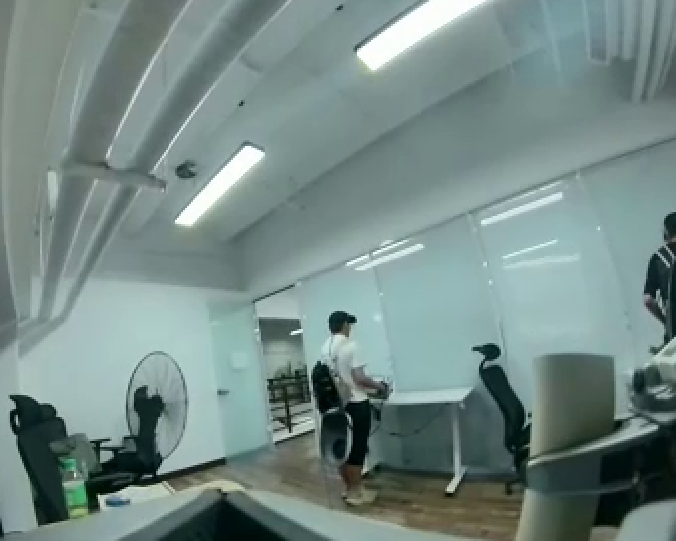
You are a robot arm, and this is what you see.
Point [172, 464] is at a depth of 2.41 m.
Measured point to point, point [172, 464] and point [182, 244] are 2.74 m apart.
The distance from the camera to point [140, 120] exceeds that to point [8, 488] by 1.13 m.
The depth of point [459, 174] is 2.84 m.
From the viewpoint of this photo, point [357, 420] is 2.15 m away.
